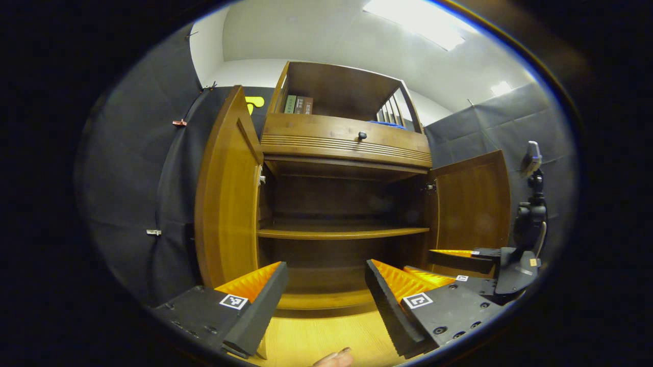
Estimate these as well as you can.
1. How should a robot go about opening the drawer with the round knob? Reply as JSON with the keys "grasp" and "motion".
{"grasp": "Close the jaws gently around the dark knob at the middle of the drawer front", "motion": "Pull straight outward, slowly, without twisting"}
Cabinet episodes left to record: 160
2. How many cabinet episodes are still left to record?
160 episodes
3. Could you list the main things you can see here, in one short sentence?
I can see a wooden cabinet with open doors, some books on its top shelf, black and orange gripper fingers, dark fabric walls and a ceiling light.
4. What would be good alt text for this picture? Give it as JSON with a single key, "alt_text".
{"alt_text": "Fisheye view of a wooden cabinet with its doors open, with black and orange gripper fingers in the foreground"}
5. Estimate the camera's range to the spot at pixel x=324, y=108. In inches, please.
36.0 inches
